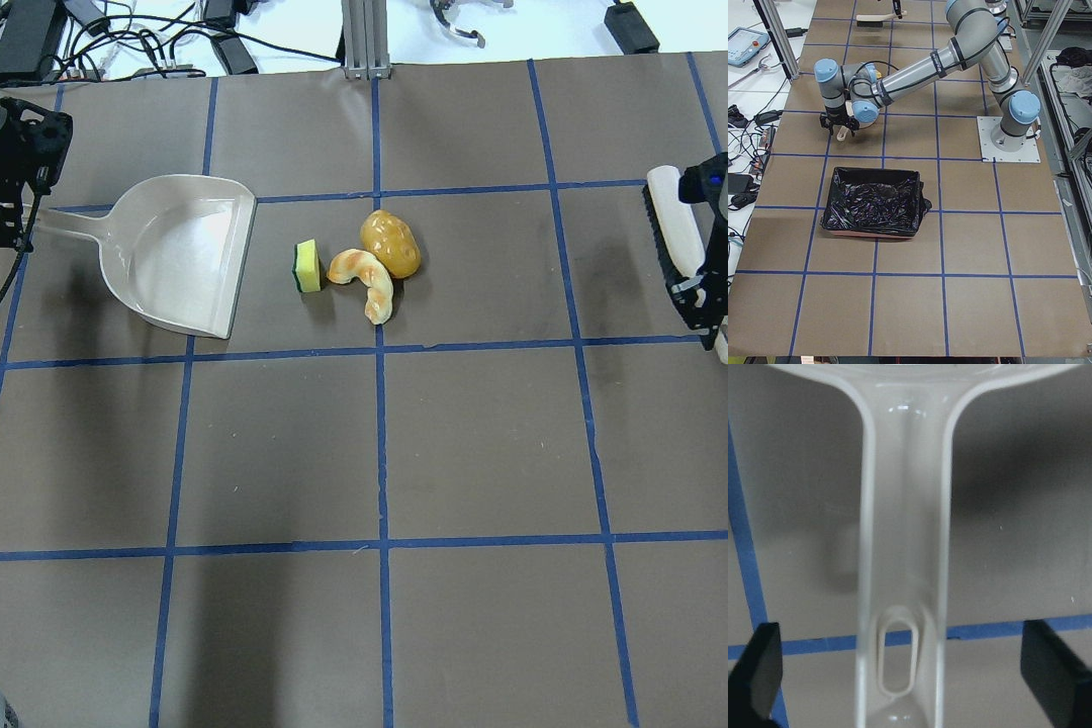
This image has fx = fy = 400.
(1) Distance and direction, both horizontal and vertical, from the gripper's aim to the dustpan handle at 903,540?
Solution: 1 mm right; 33 mm up
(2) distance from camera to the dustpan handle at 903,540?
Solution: Around 163 mm
